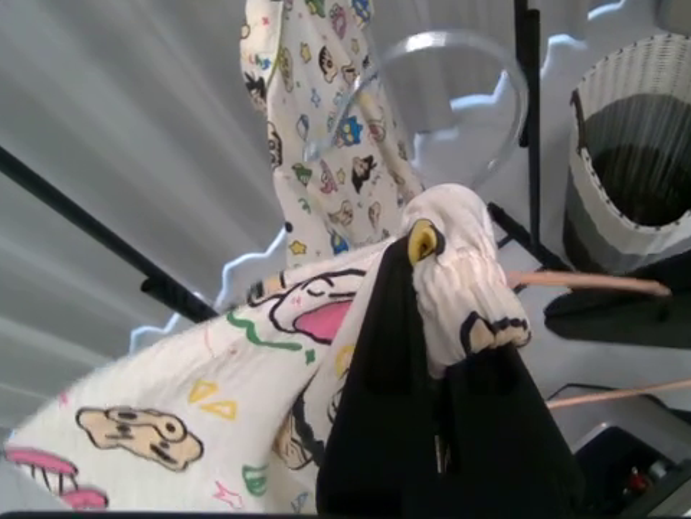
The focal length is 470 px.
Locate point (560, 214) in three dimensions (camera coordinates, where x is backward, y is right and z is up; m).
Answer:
(-1.303, 0.624, 0.131)

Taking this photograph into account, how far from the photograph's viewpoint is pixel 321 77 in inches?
22.86

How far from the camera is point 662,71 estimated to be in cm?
105.1

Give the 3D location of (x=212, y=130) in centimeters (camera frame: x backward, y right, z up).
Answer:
(-125.8, -34.6, 33.9)

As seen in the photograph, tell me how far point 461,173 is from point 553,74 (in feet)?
1.739

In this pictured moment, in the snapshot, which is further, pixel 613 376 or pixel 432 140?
pixel 432 140

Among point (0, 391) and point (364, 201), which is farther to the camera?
point (0, 391)

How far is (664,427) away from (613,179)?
2.309 ft

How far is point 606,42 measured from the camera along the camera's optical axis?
1.602 metres

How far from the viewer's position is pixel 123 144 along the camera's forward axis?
1.177 meters

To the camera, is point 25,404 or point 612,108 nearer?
point 612,108

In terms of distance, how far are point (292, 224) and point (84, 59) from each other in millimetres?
777

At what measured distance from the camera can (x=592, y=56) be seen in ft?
5.220

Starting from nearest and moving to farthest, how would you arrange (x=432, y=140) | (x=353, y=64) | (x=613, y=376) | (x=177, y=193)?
1. (x=353, y=64)
2. (x=613, y=376)
3. (x=177, y=193)
4. (x=432, y=140)

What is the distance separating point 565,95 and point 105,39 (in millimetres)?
1363

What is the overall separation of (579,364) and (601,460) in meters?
0.346

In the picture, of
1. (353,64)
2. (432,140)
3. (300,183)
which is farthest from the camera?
(432,140)

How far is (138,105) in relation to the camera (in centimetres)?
113.0

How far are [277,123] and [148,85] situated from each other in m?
0.774

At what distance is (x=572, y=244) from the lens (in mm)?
1167

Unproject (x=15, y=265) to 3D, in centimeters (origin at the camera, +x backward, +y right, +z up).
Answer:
(-120.8, -81.3, -1.6)

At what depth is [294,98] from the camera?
1.723 feet

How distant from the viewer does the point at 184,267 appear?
1.513 metres
